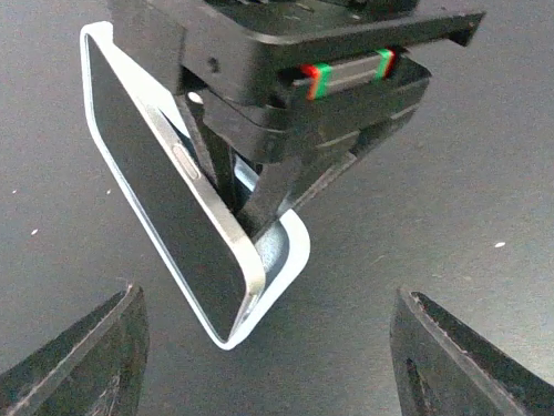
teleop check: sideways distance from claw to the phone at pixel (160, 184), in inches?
1.8 inches to the left.
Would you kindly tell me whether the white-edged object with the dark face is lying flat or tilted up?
It is tilted up on its edge.
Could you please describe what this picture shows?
A black mechanical device with small red and green marks reaches over a white-edged, phone-like object with a dark flat face on a dark grey surface, with textured gripper fingers at the lower corners.
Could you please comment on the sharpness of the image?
Somewhat soft and grainy.
